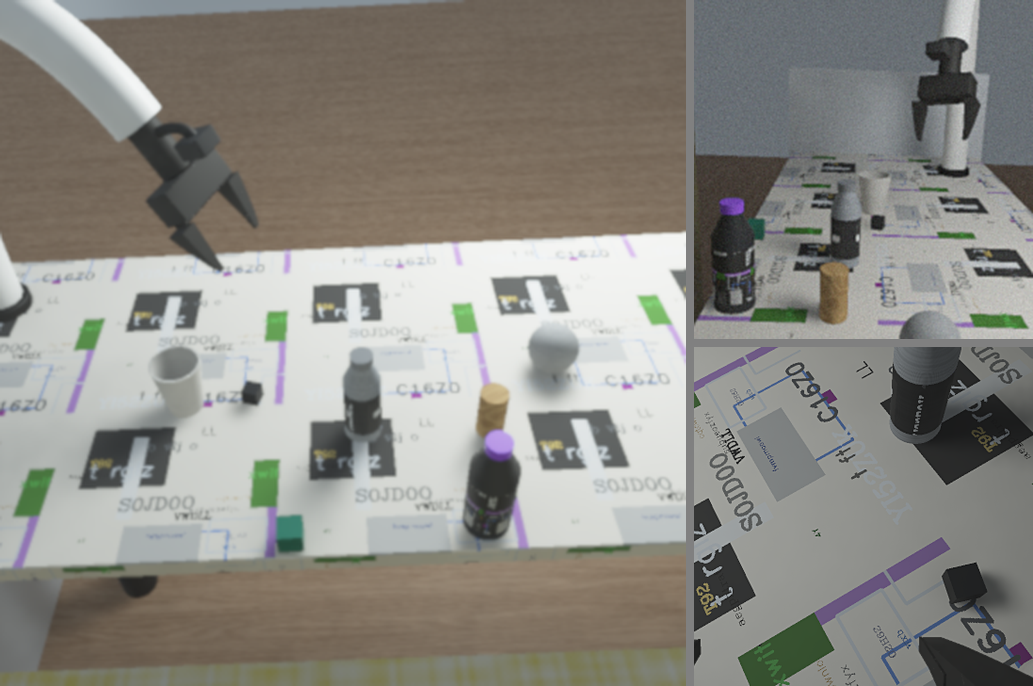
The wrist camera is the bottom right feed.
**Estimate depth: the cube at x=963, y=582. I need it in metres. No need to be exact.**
0.31 metres

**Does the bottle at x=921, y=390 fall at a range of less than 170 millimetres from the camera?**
no

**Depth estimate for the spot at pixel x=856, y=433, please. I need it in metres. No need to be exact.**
0.39 metres

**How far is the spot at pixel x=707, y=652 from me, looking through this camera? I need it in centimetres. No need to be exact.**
32 centimetres

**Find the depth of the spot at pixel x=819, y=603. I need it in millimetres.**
330 millimetres

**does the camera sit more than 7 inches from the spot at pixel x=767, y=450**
yes

